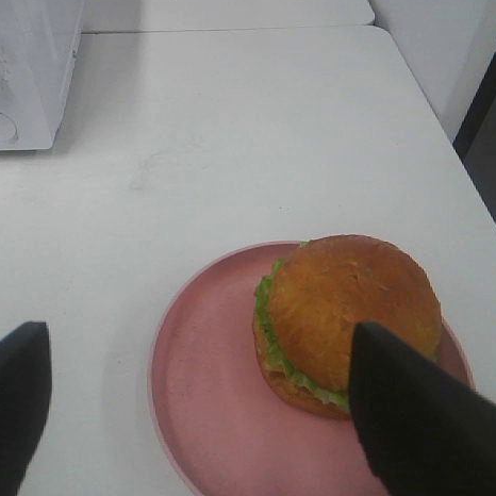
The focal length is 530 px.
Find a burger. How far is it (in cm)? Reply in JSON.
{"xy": [346, 321], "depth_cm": 29.1}
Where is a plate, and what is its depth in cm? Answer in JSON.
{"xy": [213, 378], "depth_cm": 36.9}
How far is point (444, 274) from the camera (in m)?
0.435
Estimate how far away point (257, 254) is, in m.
0.414
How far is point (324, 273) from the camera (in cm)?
30.9
